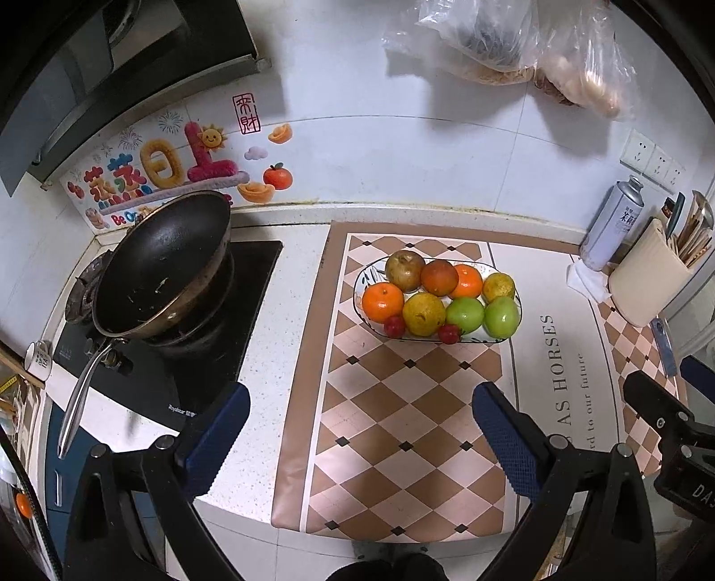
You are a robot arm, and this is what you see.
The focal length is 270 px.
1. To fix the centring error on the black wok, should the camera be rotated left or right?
Left.
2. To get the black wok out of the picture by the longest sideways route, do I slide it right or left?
Right.
